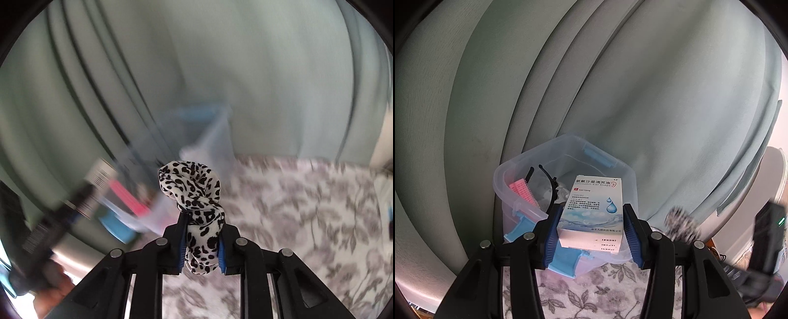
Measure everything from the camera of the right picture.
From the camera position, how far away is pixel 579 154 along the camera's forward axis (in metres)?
0.419

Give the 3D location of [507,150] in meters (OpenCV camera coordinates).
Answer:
(-0.160, -0.035, 0.260)

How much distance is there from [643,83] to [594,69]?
12.5 cm

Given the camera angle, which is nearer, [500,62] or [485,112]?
[500,62]

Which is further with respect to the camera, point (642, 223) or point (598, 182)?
point (598, 182)

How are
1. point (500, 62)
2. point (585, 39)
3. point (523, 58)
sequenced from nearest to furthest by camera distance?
point (500, 62)
point (523, 58)
point (585, 39)

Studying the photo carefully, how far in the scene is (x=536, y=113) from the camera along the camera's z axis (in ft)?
0.906

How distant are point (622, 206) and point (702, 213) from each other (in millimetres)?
477

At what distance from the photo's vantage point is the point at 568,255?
0.144 meters

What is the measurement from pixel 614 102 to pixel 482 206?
1.290 ft

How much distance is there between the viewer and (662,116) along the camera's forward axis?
32.5 centimetres

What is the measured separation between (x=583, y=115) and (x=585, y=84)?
7.9 cm

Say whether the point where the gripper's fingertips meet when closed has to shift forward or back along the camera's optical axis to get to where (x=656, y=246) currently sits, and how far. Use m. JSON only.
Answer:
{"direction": "back", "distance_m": 0.063}

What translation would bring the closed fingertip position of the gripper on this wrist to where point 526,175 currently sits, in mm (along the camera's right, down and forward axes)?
(-105, -24, 103)

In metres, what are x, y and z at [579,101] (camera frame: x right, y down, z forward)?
(-0.027, -0.162, 0.338)

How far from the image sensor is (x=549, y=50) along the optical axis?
0.179 metres

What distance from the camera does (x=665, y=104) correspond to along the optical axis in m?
0.311

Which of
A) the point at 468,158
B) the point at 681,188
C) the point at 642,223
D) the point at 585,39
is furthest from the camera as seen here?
the point at 681,188

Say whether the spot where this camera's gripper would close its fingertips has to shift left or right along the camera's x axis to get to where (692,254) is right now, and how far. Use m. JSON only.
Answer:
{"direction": "right", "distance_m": 0.054}

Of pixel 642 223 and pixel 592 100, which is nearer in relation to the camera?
pixel 642 223

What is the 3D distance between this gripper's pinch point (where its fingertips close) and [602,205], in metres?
0.017

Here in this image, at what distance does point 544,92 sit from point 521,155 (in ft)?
0.404

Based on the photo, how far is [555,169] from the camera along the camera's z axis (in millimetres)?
420

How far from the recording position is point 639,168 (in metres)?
0.403

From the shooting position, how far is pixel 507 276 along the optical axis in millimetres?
174

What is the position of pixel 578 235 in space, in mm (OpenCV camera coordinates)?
(-8, 47, 97)

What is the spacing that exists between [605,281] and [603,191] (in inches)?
9.70
